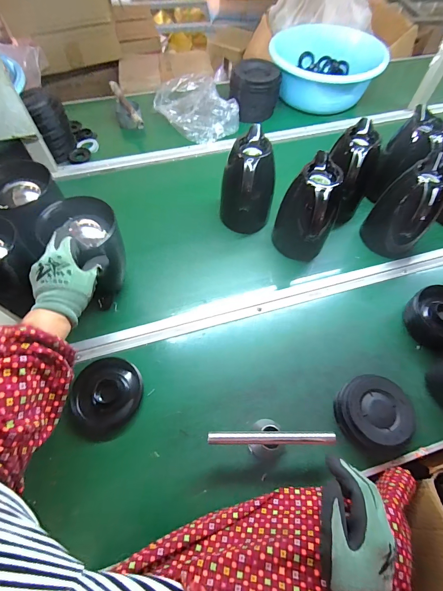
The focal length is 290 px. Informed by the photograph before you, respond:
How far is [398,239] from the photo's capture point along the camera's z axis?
69.7 centimetres

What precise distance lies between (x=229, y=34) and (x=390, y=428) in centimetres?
280.1

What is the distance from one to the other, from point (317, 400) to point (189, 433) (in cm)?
24.1

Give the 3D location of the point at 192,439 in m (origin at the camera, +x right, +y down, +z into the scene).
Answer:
(-0.051, 0.251, 0.513)

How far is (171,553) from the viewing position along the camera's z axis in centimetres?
37.4

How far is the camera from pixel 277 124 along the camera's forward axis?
3.371ft

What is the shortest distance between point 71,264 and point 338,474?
450mm

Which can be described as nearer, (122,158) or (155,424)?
(155,424)

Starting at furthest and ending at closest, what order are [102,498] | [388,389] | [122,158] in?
[122,158]
[388,389]
[102,498]

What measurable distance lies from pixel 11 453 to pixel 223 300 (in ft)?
1.456

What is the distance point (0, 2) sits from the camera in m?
1.062

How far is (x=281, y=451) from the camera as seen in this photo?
512 mm

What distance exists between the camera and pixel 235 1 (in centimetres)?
205.7

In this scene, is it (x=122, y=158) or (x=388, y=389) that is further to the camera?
(x=122, y=158)

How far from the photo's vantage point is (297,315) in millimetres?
625

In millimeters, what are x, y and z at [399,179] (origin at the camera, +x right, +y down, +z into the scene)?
(385, -250, 635)

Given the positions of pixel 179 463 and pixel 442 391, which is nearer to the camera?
pixel 179 463

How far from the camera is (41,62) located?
1208mm

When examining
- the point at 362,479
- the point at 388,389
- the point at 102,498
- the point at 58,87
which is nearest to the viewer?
the point at 362,479

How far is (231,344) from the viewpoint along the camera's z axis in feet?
1.981

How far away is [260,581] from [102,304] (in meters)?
0.524

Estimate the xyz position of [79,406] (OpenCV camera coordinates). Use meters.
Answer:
(-0.252, 0.197, 0.523)

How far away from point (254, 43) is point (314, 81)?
950 millimetres
